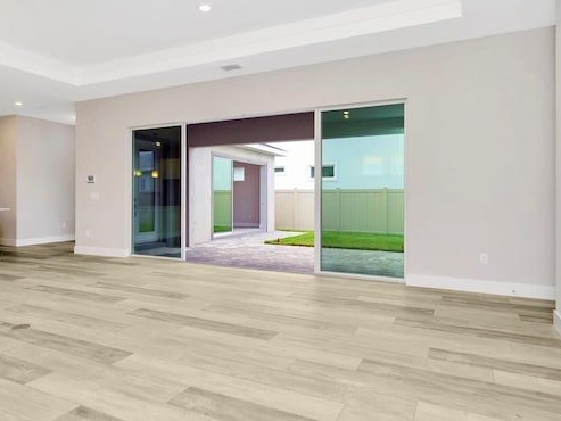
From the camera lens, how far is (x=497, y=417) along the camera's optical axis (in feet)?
6.67

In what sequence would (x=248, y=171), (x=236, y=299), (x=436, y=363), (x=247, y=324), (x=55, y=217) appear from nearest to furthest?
(x=436, y=363), (x=247, y=324), (x=236, y=299), (x=55, y=217), (x=248, y=171)

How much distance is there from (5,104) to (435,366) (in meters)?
8.92

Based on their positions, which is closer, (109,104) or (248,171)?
(109,104)

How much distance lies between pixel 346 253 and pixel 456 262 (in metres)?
1.40

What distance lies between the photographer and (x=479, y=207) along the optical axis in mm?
4839

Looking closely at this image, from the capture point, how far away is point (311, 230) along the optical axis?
15030 millimetres

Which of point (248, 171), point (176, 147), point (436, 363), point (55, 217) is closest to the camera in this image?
point (436, 363)

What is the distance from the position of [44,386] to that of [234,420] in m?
1.14

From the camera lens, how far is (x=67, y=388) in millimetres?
2144

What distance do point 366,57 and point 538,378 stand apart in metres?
4.18

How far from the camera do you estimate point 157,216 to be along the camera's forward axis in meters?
7.17

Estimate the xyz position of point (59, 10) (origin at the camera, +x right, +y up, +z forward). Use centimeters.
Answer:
(-262, 237, 450)

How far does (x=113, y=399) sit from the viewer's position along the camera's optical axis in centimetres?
204

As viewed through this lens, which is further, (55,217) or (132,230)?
(55,217)

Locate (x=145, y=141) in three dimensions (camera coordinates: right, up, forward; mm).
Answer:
(-2523, 1282, 7190)

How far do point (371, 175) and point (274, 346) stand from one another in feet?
10.6

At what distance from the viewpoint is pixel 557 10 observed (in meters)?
3.68

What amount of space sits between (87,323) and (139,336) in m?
0.62

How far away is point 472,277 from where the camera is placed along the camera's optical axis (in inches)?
192

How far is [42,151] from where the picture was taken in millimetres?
9372

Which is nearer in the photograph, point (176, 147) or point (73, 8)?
point (73, 8)

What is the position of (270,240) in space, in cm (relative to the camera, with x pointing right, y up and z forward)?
(-30, -81, 1074)
